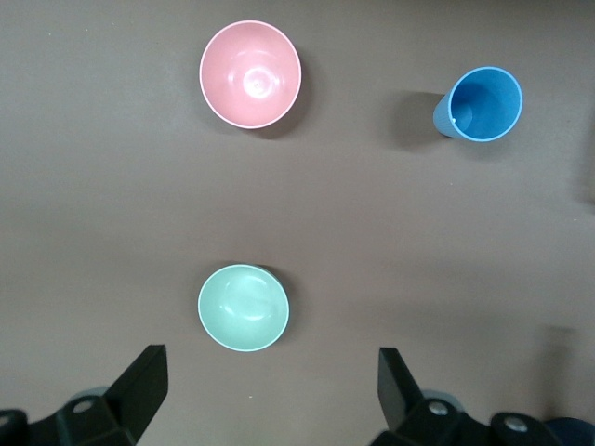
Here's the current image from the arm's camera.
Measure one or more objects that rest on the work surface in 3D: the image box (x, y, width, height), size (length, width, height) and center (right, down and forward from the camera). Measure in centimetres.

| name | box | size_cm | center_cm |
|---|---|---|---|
| blue plastic cup | [433, 67, 89, 75] | [8.9, 8.0, 10.1] | [21.8, -14.7, 45.8] |
| pink bowl | [200, 20, 101, 108] | [13.2, 13.2, 4.3] | [-6.3, -20.2, 50.1] |
| mint green bowl | [198, 264, 91, 88] | [13.4, 12.6, 3.8] | [-8.2, 12.9, 55.8] |

